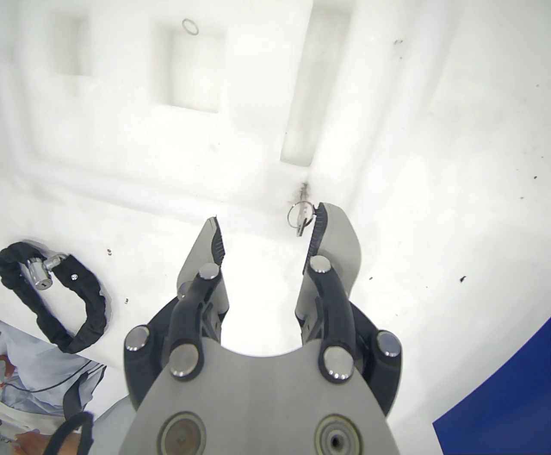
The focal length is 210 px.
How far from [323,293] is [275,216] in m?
0.09

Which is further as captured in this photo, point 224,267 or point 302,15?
point 224,267

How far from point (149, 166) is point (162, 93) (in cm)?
5.3

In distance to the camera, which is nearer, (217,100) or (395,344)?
(395,344)

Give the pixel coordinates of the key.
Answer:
(303,220)

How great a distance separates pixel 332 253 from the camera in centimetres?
9.0

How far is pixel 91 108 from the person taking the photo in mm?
147

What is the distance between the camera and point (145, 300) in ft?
0.91

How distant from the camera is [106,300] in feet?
0.95

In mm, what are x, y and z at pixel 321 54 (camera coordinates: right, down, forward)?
(32, -98, 120)

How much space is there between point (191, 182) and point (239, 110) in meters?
0.06

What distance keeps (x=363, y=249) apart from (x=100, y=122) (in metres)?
0.25

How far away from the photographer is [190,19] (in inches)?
4.76

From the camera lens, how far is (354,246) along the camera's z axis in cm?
9.2

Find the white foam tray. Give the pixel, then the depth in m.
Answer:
[128, 128], 0.149 m

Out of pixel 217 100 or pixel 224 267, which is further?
pixel 224 267

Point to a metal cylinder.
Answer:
[40, 274]

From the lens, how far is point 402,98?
0.12 m

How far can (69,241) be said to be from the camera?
253 millimetres

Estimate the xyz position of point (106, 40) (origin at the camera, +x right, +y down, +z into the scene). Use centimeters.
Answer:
(-11.1, -12.0, 13.0)
